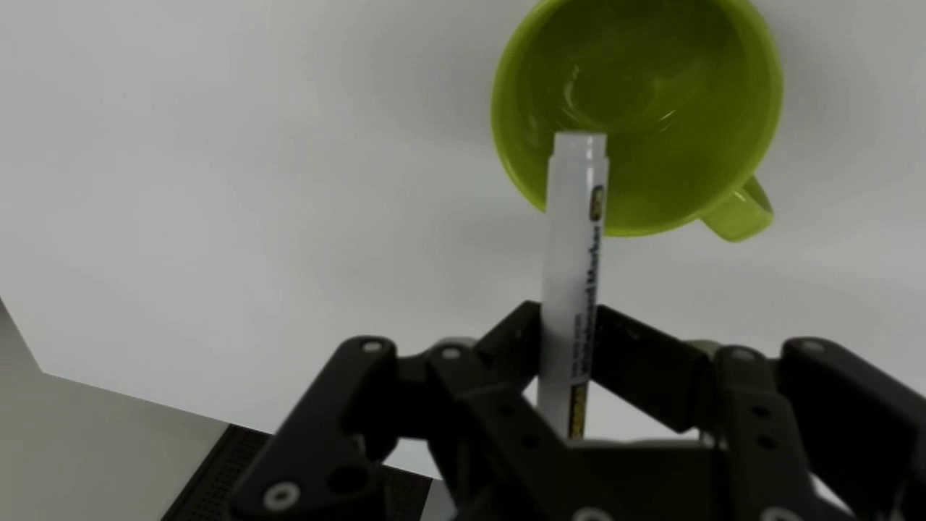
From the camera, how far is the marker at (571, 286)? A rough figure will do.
Approximately 0.14 m.

